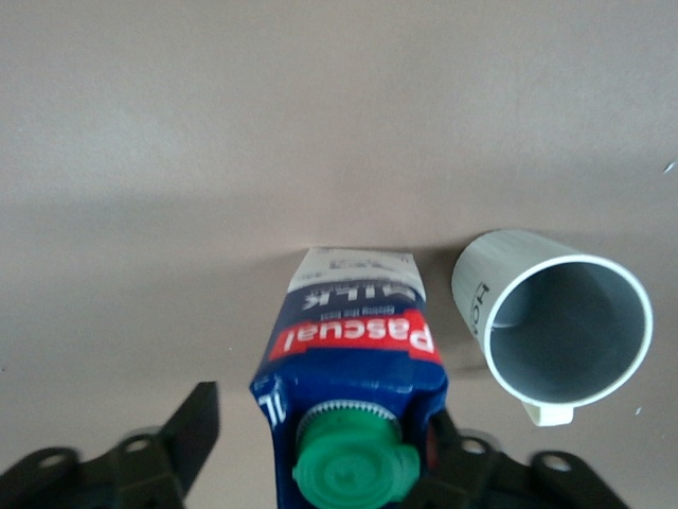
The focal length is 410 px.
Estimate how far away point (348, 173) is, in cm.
28.4
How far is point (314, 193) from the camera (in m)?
0.288
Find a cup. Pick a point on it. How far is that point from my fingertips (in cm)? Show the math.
Where the fingertips would meet: pixel (316, 414), depth ≈ 16.4 cm
Cup: pixel (558, 317), depth ≈ 27.1 cm
Ahead = object depth − fingertip depth = 27.1 − 16.4 = 10.7 cm
Right of the fingertips ≈ 15.4 cm
Down from the fingertips ≈ -2.3 cm
Straight-line distance = √(ahead² + right² + down²) = √(10.7² + 15.4² + (-2.3)²) = 18.9 cm
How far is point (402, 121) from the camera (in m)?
0.274
